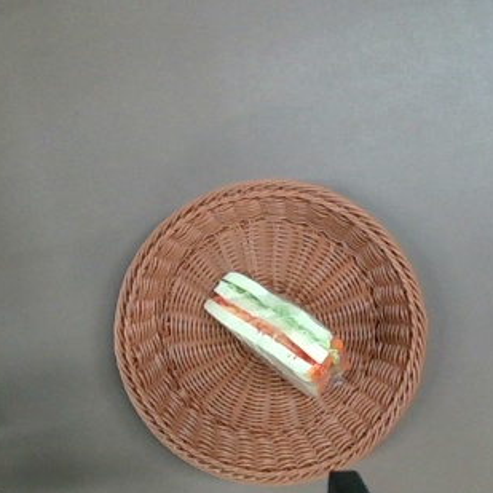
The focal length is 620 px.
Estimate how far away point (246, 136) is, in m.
0.61
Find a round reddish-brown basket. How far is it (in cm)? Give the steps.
Pixel: (212, 402)
Edges: (123, 381), (417, 283)
Apparent size = √((417 − 123)² + (381 − 283)²) = 310 px
Real size ≈ 29.1 cm
Distance from the camera = focal length × real size / apparent size = 620 × 29.1 / 310 = 58.2 cm
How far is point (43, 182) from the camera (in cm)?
62.8
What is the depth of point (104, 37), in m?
0.61
